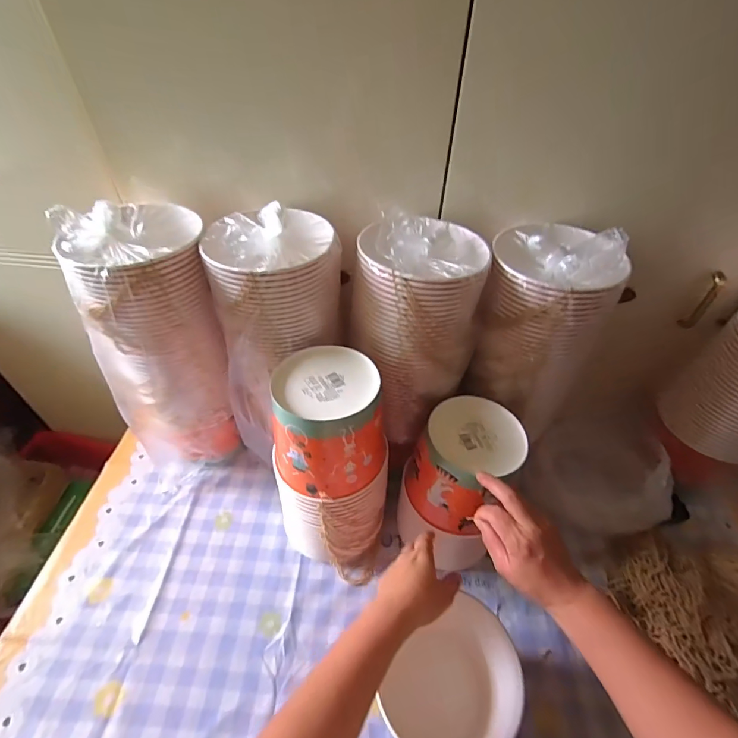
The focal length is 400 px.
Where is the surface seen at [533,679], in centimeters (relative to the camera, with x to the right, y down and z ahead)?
(22.4, 42.0, 54.6)

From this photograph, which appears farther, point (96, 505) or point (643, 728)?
point (96, 505)

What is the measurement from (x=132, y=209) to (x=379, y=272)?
0.368 metres

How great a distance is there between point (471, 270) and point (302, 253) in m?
0.203

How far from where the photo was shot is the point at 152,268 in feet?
1.548

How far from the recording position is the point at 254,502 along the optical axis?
2.363 ft

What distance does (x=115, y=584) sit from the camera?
0.619 meters

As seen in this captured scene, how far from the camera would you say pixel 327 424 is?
45.1 centimetres

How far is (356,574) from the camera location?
64.2 centimetres

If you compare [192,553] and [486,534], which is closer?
[486,534]

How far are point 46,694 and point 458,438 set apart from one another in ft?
2.045

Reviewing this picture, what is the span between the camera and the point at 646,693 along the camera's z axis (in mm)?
358

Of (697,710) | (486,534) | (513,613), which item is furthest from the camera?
(513,613)

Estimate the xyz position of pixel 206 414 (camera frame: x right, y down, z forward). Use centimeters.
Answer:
(-26.1, 7.2, 64.8)

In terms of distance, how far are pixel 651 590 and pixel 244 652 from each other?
0.603 meters

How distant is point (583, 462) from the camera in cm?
80.4

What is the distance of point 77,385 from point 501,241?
1.133m

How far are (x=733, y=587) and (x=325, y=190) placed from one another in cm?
85.9

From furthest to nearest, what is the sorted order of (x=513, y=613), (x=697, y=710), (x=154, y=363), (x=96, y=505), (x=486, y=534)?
(x=96, y=505), (x=513, y=613), (x=154, y=363), (x=486, y=534), (x=697, y=710)

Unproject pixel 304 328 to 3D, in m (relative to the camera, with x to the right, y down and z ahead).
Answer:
(-0.084, -0.053, 0.523)

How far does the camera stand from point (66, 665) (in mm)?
541

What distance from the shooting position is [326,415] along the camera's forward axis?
452 mm

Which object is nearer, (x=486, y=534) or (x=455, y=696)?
(x=486, y=534)
